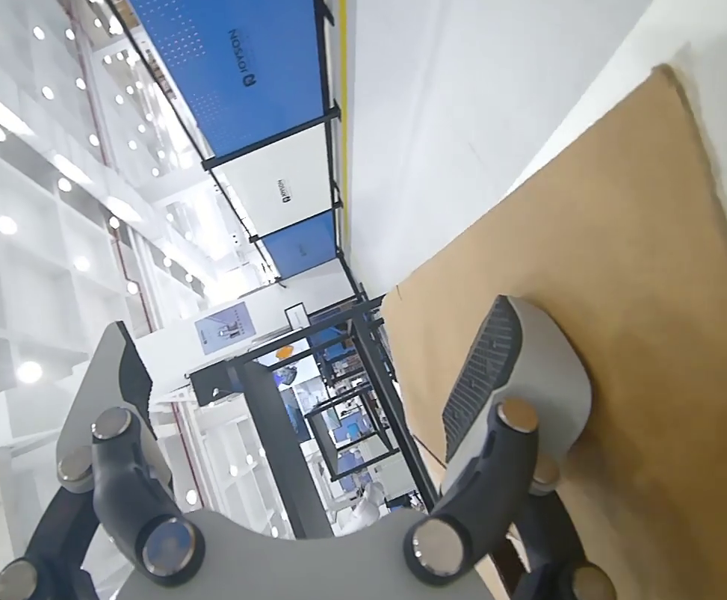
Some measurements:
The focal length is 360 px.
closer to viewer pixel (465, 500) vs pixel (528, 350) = pixel (465, 500)
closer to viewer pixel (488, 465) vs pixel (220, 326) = pixel (488, 465)
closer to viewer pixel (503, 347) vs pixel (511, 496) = pixel (511, 496)
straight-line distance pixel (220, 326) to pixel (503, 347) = 428 cm
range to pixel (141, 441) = 7 cm
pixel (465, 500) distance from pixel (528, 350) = 4 cm
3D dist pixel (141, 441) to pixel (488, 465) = 7 cm
